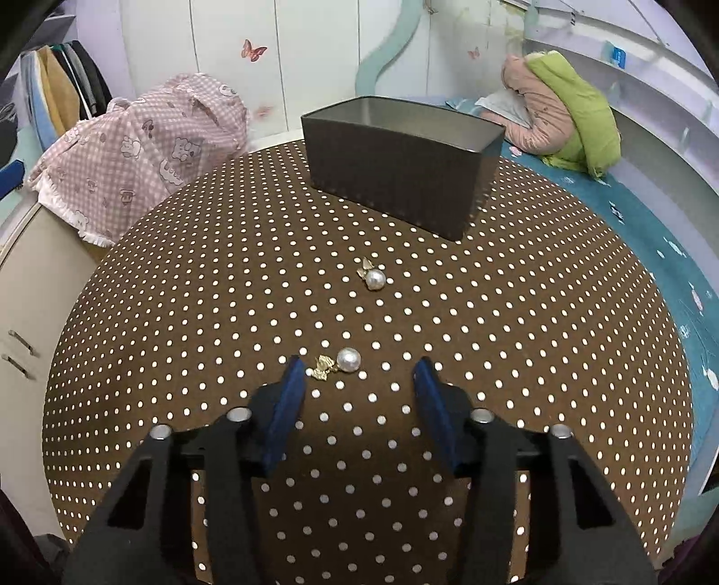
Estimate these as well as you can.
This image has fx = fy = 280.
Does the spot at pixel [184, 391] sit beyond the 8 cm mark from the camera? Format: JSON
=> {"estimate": true}
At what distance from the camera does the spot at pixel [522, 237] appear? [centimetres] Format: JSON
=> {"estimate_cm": 18.7}
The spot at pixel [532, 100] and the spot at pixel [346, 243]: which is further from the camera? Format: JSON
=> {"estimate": "spot at pixel [532, 100]"}
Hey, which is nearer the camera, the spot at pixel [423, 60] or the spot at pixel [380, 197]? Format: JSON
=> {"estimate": "spot at pixel [380, 197]"}
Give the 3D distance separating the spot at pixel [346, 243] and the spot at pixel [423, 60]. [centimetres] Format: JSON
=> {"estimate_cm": 157.3}
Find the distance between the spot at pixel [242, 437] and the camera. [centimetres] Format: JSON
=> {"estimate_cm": 6.8}
